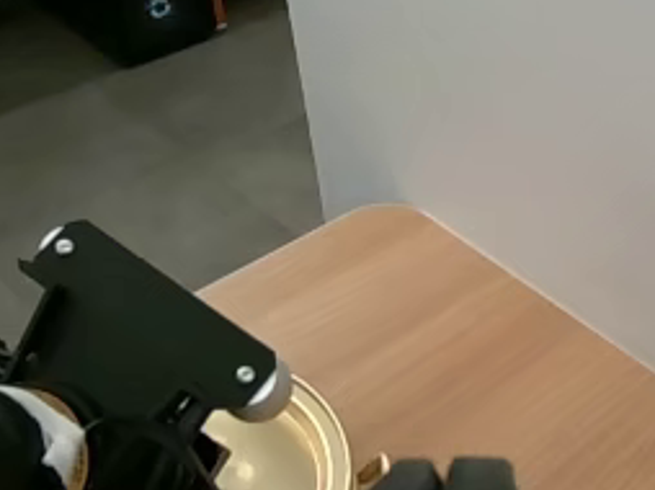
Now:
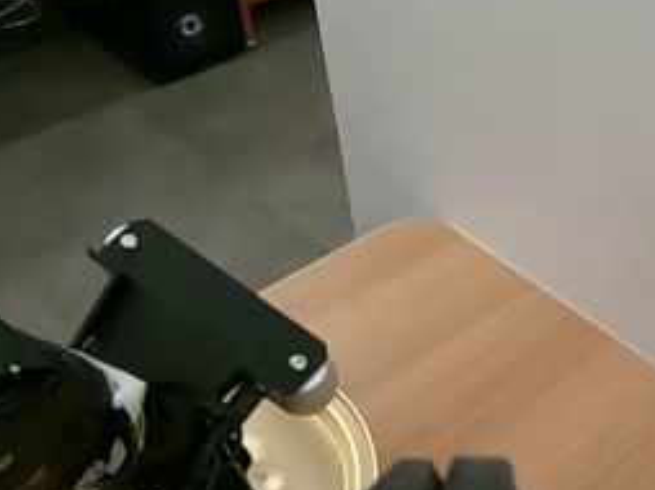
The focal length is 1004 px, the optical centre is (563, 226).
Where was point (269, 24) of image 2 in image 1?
[239, 7]
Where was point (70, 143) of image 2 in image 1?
[36, 125]
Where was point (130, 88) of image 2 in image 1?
[97, 71]
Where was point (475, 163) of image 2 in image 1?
[446, 149]
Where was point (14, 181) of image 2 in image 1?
out of view
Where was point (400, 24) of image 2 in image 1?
[371, 8]
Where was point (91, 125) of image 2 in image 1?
[58, 107]
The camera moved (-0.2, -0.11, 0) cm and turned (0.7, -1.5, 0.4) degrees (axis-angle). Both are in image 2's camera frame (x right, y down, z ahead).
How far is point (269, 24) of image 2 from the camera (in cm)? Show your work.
Match in image 1: (239, 7)
Lens distortion: small
With the camera's turn undone = (239, 7) rotated by (-0.7, 1.5, -0.4) degrees = (267, 24)
Shift in x = 267 − 269 = -2 px, too small to triangulate
Depth by eye ≈ 256.1 cm
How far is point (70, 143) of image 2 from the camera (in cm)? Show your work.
Match in image 1: (36, 125)
Lens distortion: small
With the camera's turn undone = (36, 125) rotated by (-0.7, 1.5, -0.4) degrees = (69, 142)
Shift in x = 69 − 70 = -1 px, too small to triangulate
Depth by eye ≈ 214.3 cm
